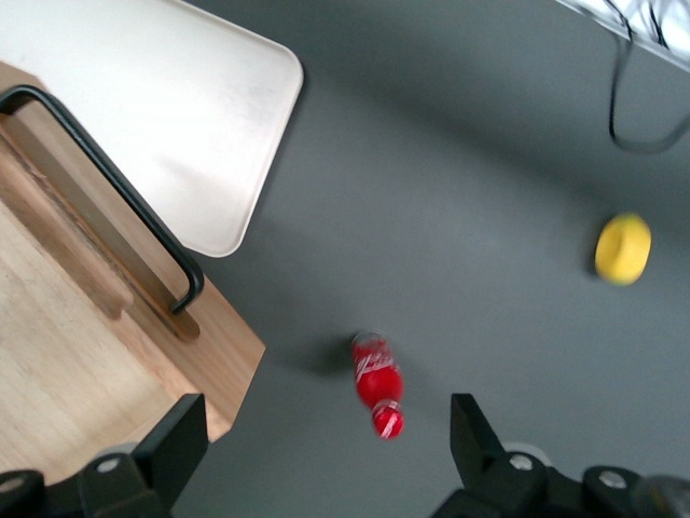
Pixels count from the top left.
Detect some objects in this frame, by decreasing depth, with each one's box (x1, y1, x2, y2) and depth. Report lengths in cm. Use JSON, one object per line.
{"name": "yellow object", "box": [595, 214, 651, 286], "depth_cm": 52.2}
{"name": "white tray", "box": [0, 0, 303, 257], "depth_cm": 50.6}
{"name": "red soda bottle", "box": [351, 331, 403, 439], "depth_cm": 44.5}

